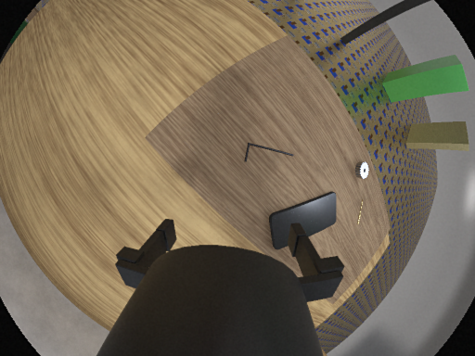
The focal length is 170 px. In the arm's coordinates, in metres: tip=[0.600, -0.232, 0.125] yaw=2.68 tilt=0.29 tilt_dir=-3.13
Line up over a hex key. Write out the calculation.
Hex key: at (264, 147)
Where the gripper would land: (216, 201)
Error right in the picture ≈ 0.070 m
Error up in the picture ≈ 0.079 m
Picture right, in the arm's axes = (cos(yaw), sin(yaw)) = (cos(2.68), sin(2.68)) = (-0.895, 0.445)
Picture up, in the arm's axes = (-sin(yaw), cos(yaw)) = (-0.445, -0.895)
Move = error right × picture right + error up × picture up = 0.070 × (-0.895, 0.445) + 0.079 × (-0.445, -0.895) = (-0.098, -0.040) m
Target = tip + move = (0.600, -0.232) + (-0.098, -0.040) = (0.502, -0.272) m
Distance to move = √((-0.098)² + (-0.040)²) = 0.106 m
Lined up to begin with (within 0.02 m)? 0.106 ≥ 0.02, so no
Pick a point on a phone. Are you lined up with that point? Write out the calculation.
Phone: at (305, 214)
Where the gripper would land: (216, 201)
Error right in the picture ≈ 0.149 m
Error up in the picture ≈ -0.030 m
Picture right, in the arm's axes = (cos(yaw), sin(yaw)) = (cos(2.68), sin(2.68)) = (-0.895, 0.445)
Picture up, in the arm's axes = (-sin(yaw), cos(yaw)) = (-0.445, -0.895)
Move = error right × picture right + error up × picture up = 0.149 × (-0.895, 0.445) + (-0.030) × (-0.445, -0.895) = (-0.120, 0.093) m
Target = tip + move = (0.600, -0.232) + (-0.120, 0.093) = (0.480, -0.139) m
Distance to move = √((-0.120)² + 0.093²) = 0.152 m
Lined up (within 0.02 m)? 0.152 ≥ 0.02, so no
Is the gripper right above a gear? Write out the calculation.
Gear: at (361, 170)
Where the gripper would land: (216, 201)
Error right in the picture ≈ 0.295 m
Error up in the picture ≈ 0.049 m
Picture right, in the arm's axes = (cos(yaw), sin(yaw)) = (cos(2.68), sin(2.68)) = (-0.895, 0.445)
Picture up, in the arm's axes = (-sin(yaw), cos(yaw)) = (-0.445, -0.895)
Move = error right × picture right + error up × picture up = 0.295 × (-0.895, 0.445) + 0.049 × (-0.445, -0.895) = (-0.286, 0.087) m
Target = tip + move = (0.600, -0.232) + (-0.286, 0.087) = (0.314, -0.145) m
Distance to move = √((-0.286)² + 0.087²) = 0.299 m
Lined up (within 0.02 m)? 0.299 ≥ 0.02, so no
